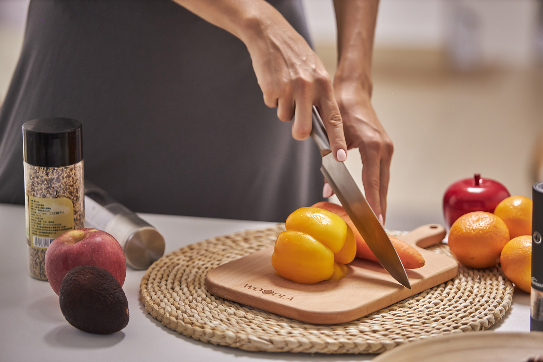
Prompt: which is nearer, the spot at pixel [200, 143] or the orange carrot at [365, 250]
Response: orange carrot at [365, 250]

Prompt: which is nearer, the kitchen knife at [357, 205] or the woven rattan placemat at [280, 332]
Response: woven rattan placemat

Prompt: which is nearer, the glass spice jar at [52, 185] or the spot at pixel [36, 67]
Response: glass spice jar at [52, 185]

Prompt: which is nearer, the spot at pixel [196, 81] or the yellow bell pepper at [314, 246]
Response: yellow bell pepper at [314, 246]

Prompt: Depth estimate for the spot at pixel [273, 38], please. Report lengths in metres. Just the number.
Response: 0.882

